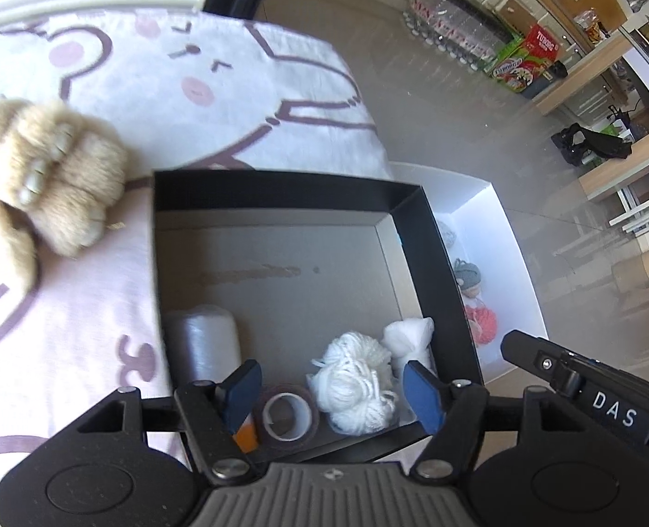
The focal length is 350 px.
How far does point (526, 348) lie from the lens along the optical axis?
6.49 inches

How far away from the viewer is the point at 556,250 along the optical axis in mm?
887

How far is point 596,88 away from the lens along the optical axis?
156.0 centimetres

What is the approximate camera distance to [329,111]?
362mm

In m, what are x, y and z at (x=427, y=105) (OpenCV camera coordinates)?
(0.275, -0.436, 0.845)

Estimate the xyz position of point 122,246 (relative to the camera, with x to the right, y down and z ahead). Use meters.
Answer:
(-0.141, -0.014, 0.213)

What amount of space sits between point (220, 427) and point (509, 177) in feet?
3.455

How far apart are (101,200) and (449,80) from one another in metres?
1.155

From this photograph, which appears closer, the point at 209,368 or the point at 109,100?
the point at 209,368

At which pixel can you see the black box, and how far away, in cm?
(287,190), 23.1 cm

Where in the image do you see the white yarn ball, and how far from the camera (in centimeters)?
[357,389], 19.3 centimeters

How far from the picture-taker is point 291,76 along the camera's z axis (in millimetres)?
363

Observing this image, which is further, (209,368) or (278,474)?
(209,368)

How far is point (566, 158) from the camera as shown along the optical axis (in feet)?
4.331

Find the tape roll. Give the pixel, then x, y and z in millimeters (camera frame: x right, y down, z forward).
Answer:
(287, 415), at (-23, 93, 198)

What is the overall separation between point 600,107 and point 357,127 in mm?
2595

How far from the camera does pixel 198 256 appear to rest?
23.2 cm

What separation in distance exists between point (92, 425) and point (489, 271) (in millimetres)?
628

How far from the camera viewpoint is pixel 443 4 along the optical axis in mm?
909

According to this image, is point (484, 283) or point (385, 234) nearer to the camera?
point (385, 234)
